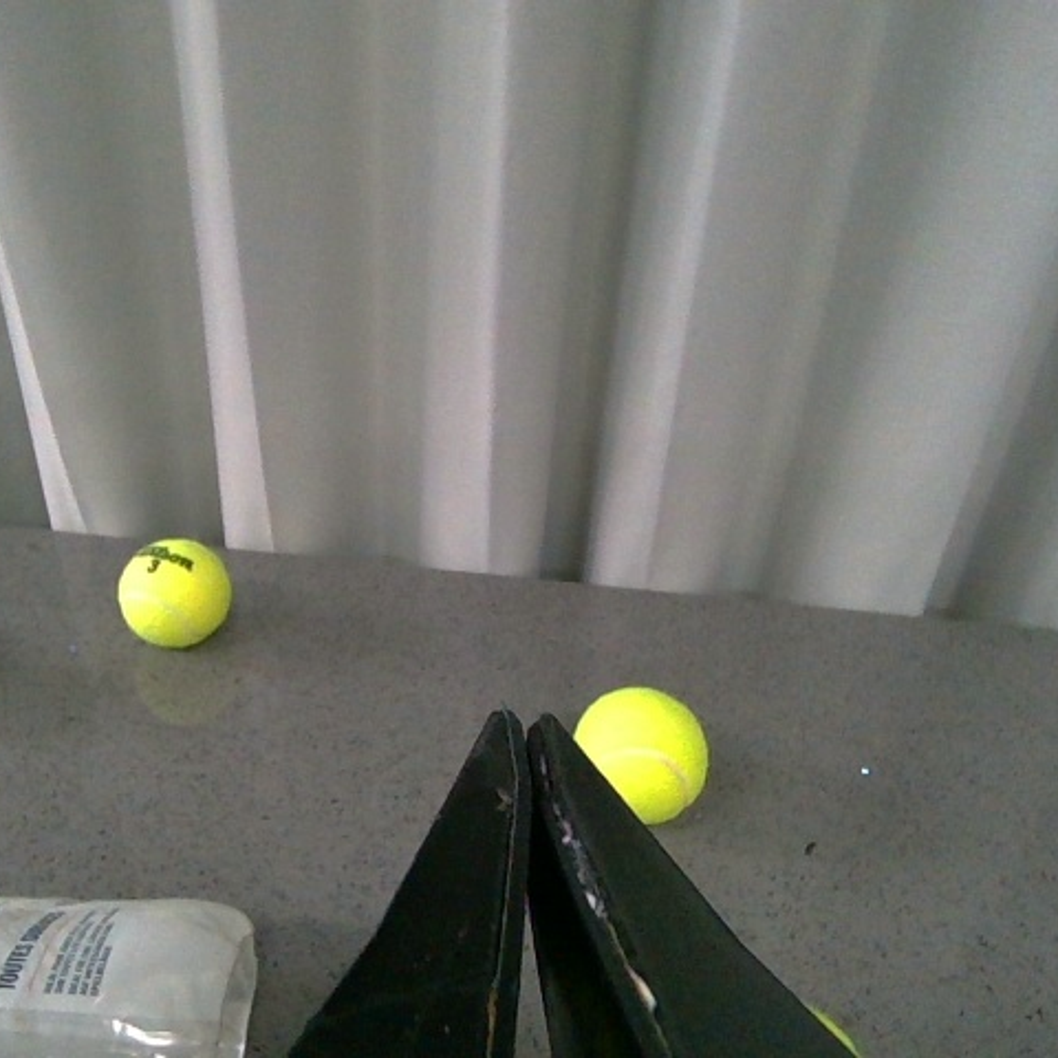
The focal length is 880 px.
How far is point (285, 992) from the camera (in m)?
0.37
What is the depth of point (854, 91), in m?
0.48
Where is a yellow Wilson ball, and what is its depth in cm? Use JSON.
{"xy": [642, 737], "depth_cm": 41.9}
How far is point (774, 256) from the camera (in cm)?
52.7
